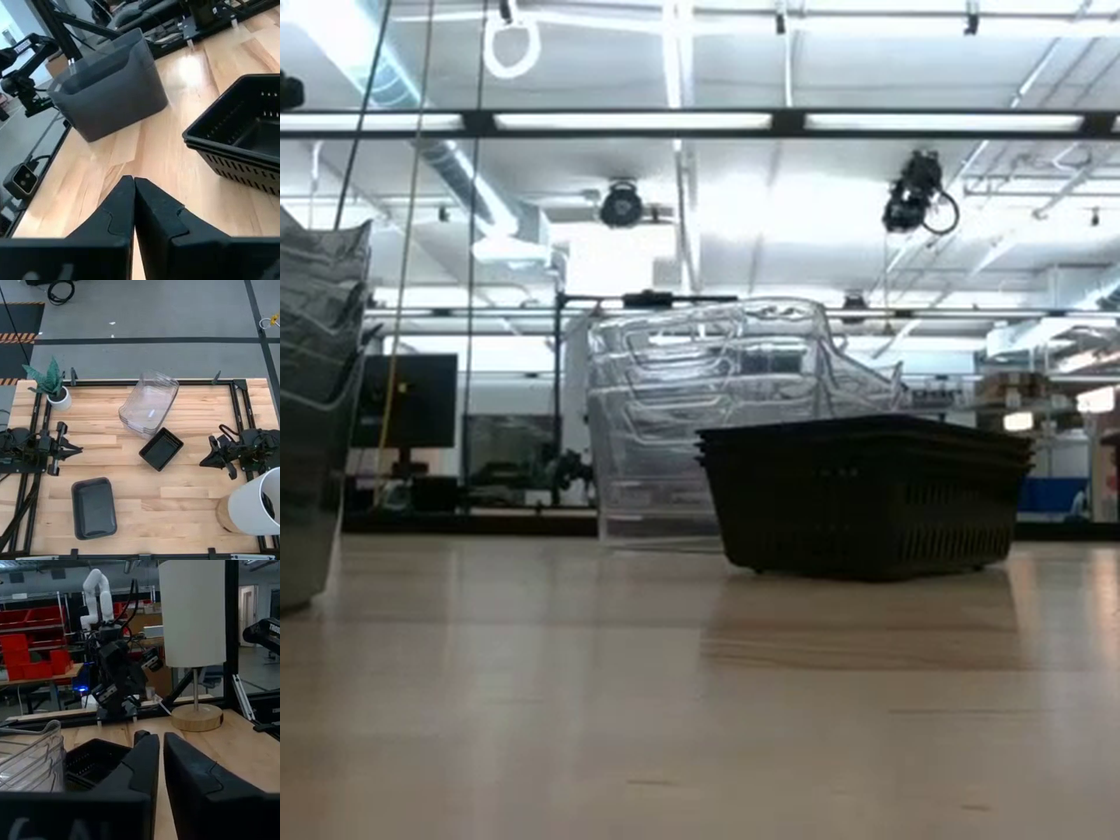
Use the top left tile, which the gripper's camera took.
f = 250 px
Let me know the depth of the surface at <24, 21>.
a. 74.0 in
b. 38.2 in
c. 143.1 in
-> c.
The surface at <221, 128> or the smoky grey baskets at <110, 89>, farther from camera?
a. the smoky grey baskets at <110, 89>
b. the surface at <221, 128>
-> a.
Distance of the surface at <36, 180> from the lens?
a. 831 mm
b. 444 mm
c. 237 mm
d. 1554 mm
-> b.
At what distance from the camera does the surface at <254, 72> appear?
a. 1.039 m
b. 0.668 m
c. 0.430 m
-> c.
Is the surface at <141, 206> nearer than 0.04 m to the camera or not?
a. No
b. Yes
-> a.
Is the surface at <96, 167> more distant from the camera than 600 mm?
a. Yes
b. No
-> b.
